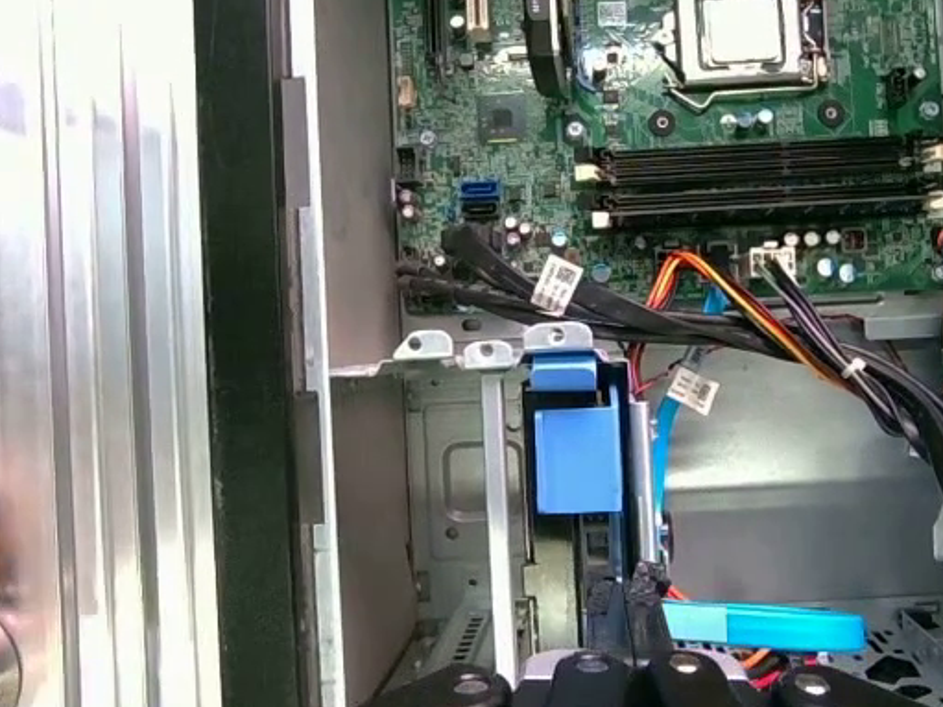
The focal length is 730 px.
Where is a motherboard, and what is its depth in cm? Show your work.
Pixel: (650, 65)
Edges: (395, 86), (942, 86)
Size in pixels = 942 - 395 = 547 px
Actual size ≈ 24.3 cm
Distance = focal length * actual size / size in pixels = 730 * 24.3 / 547 = 32.4 cm
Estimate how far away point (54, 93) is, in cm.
34.9
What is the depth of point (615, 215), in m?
0.306
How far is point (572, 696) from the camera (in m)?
0.104
